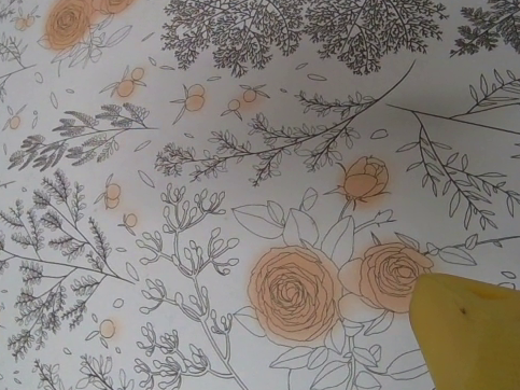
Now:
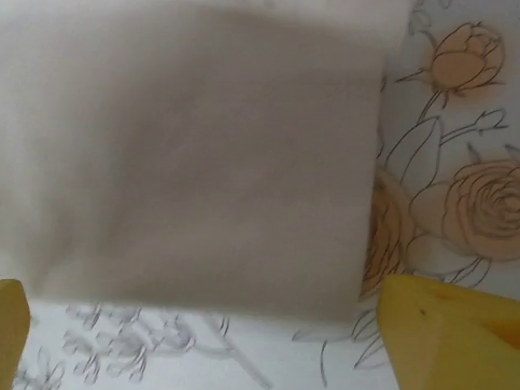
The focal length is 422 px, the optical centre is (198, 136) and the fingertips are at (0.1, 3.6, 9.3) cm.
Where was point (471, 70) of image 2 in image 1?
[368, 185]
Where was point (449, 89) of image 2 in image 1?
[356, 198]
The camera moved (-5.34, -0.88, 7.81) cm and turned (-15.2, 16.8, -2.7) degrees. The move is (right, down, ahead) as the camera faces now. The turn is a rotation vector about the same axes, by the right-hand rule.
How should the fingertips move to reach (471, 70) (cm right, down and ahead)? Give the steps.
Same point in image 1: (368, 185)
Lens distortion: small
Corrected for the turn = (368, 185) rotated by (15.2, -16.8, 2.7) degrees = (236, 77)
Parallax in x = 236 − 471 = -235 px
Pixels from centre = 236 − 198 = 38 px
Depth = (focal length × move right − pixels from centre × move ahead) / parallax = (422 × (-5.34) − 38 × 7.81) / (-235) = (-2253.48 − 296.78) / (-235) = -2550.26 / (-235) = 10.9 cm
Right of the camera = (x − centre x) × depth / focal length = (471 − 198) × 10.9 / 422 = 7.1 cm
Down from the camera = (y − centre y) × depth / focal length = (70 − 136) × 10.9 / 422 = -1.7 cm
Offset = (right, down, depth) − fingertips = (7.1, -1.7, 10.9) − (0.1, 3.6, 9.3) = (7.0, -5.3, 1.6) cm
Between the fingers? no
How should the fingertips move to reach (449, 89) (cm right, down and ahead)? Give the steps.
Same point in image 1: (356, 198)
Lens distortion: small
Corrected for the turn = (356, 198) rotated by (15.2, -16.8, 2.7) degrees = (224, 88)
Parallax in x = 224 − 449 = -225 px
Pixels from centre = 224 − 198 = 26 px
Depth = (focal length × move right − pixels from centre × move ahead) / parallax = (422 × (-5.34) − 26 × 7.81) / (-225) = (-2253.48 − 203.06) / (-225) = -2456.54 / (-225) = 10.9 cm
Right of the camera = (x − centre x) × depth / focal length = (449 − 198) × 10.9 / 422 = 6.5 cm
Down from the camera = (y − centre y) × depth / focal length = (89 − 136) × 10.9 / 422 = -1.2 cm
Offset = (right, down, depth) − fingertips = (6.5, -1.2, 10.9) − (0.1, 3.6, 9.3) = (6.4, -4.8, 1.6) cm
Between the fingers? no
